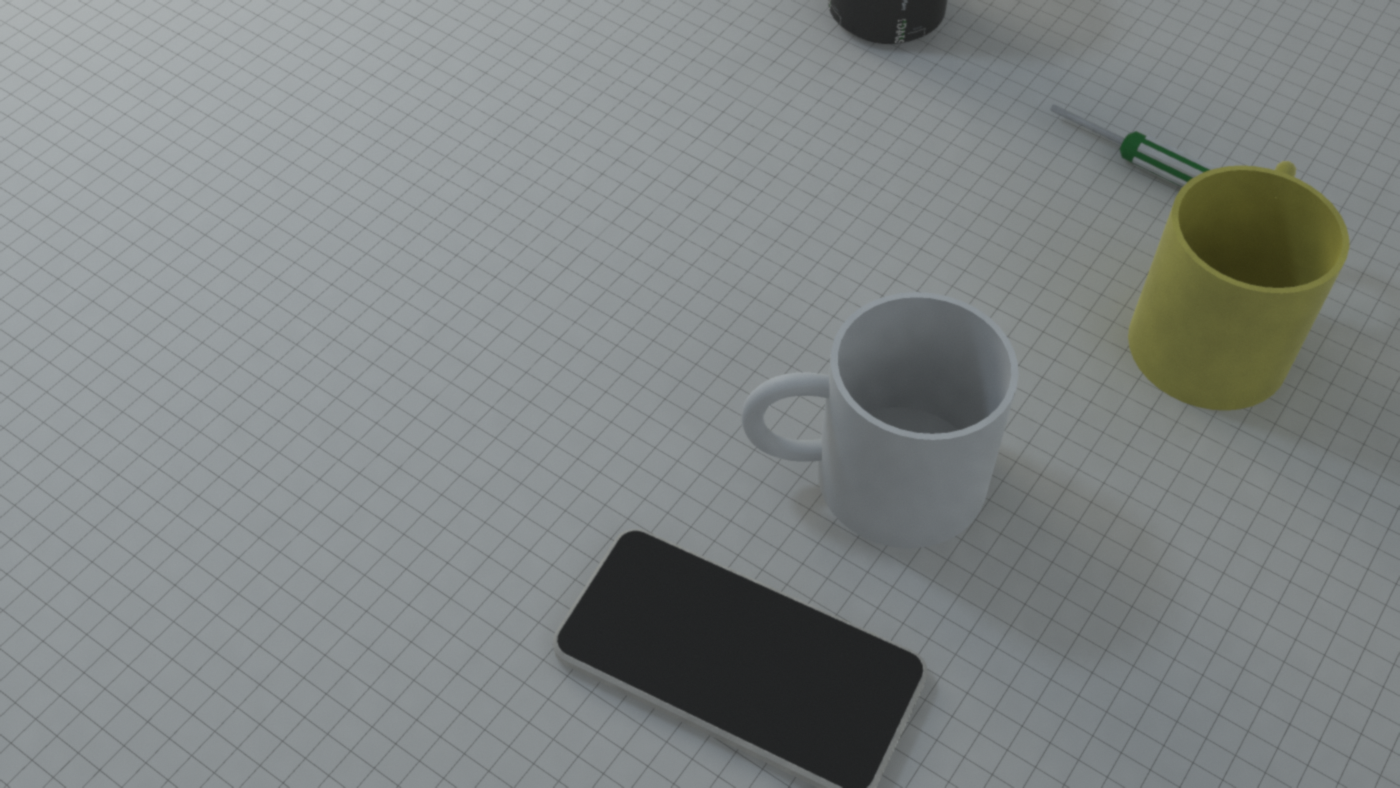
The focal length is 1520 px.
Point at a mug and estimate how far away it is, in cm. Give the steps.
Position in the image: (1221, 317)
Edges: (1175, 398), (1293, 163)
Apparent size = √((1293 − 1175)² + (398 − 163)²) = 263 px
True size ≈ 12.4 cm
Distance = focal length × true size / apparent size = 1520 × 12.4 / 263 = 71.7 cm
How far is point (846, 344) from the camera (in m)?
0.664
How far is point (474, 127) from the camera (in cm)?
85.0
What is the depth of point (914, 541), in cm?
68.3
